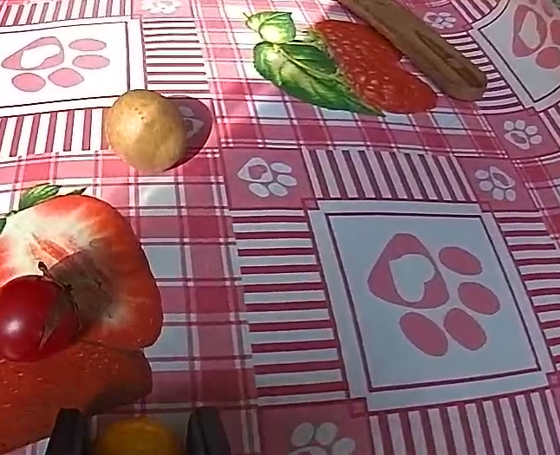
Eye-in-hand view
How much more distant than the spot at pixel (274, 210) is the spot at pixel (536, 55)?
about 6.9 cm
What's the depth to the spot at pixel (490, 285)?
about 17.4 cm
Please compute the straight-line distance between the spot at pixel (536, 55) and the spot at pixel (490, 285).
about 14.3 cm
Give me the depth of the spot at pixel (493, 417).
about 14.3 cm
